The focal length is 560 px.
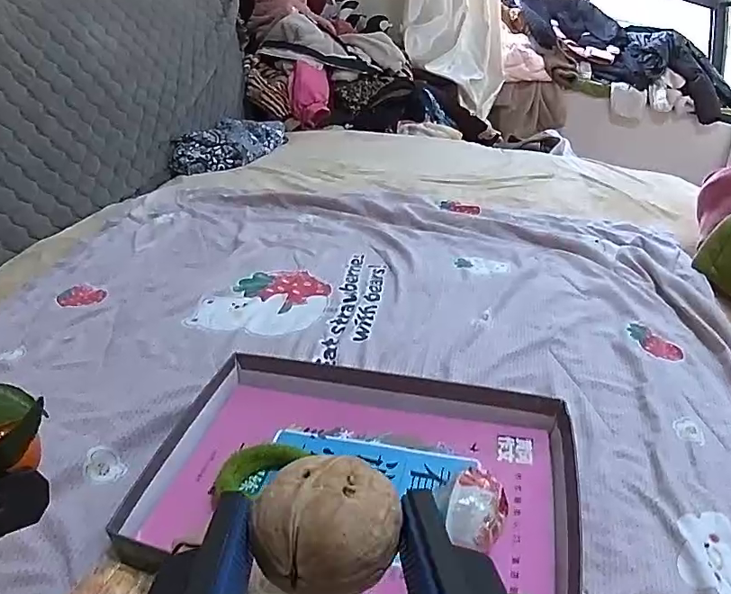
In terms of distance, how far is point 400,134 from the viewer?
5.618ft

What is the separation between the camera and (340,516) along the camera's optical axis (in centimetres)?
10.0

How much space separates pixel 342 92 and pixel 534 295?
1446 millimetres

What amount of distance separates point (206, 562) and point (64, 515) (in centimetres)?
33.8

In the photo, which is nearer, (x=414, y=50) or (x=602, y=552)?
(x=602, y=552)

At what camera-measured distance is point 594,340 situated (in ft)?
1.908

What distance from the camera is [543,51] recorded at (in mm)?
2503

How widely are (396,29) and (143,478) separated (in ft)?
8.101

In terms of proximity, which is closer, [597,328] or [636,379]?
[636,379]

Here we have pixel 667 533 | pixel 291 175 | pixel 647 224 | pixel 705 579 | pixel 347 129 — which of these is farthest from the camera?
pixel 347 129

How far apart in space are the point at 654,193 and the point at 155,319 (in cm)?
122.5

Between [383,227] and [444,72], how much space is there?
160.2cm

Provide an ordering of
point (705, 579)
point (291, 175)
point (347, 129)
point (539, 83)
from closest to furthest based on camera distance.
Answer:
point (705, 579) → point (291, 175) → point (347, 129) → point (539, 83)

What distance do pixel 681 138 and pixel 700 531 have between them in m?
2.734

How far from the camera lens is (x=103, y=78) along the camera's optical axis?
3.507 feet

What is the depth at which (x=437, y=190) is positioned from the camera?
1146 millimetres

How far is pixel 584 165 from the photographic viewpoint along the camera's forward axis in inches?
58.34

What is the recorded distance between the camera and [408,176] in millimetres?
1236

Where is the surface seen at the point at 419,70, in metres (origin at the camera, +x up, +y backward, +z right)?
(0.955, -2.185, 0.236)

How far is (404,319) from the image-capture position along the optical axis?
24.26 inches

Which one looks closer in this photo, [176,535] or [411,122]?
[176,535]

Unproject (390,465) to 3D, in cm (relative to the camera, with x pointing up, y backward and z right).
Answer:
(-12.9, -41.2, 2.0)

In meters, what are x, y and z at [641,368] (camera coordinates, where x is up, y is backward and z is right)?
(-0.068, -0.528, 0.292)
